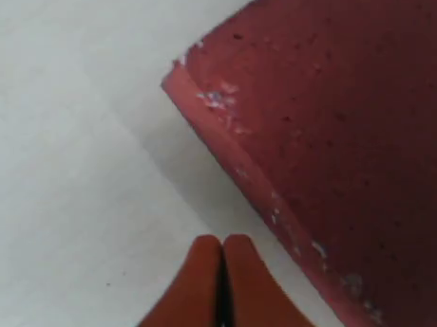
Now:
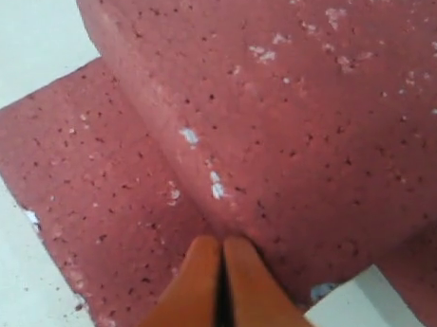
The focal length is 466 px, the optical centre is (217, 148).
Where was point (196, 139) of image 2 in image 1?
moved
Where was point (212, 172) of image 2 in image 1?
moved
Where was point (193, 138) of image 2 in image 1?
moved
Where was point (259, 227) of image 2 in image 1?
moved
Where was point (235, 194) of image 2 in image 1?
moved
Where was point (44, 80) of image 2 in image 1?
out of view
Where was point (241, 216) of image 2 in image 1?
moved
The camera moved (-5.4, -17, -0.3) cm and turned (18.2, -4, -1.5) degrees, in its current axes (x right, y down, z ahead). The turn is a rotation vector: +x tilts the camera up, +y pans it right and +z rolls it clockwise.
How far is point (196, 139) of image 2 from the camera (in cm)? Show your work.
In image 1: it moved, so can't triangulate
Depth ≈ 11.8 cm
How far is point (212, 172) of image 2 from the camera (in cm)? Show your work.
In image 1: it moved, so can't triangulate
Depth ≈ 11.5 cm
